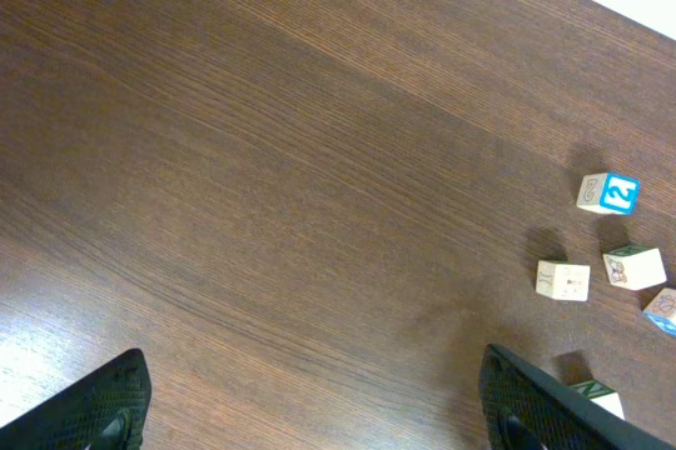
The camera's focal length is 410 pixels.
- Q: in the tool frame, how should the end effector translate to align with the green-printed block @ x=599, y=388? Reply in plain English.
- Approximately 0.255 m to the right and 0.220 m down.
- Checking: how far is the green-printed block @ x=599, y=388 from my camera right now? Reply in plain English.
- Depth: 0.364 m.
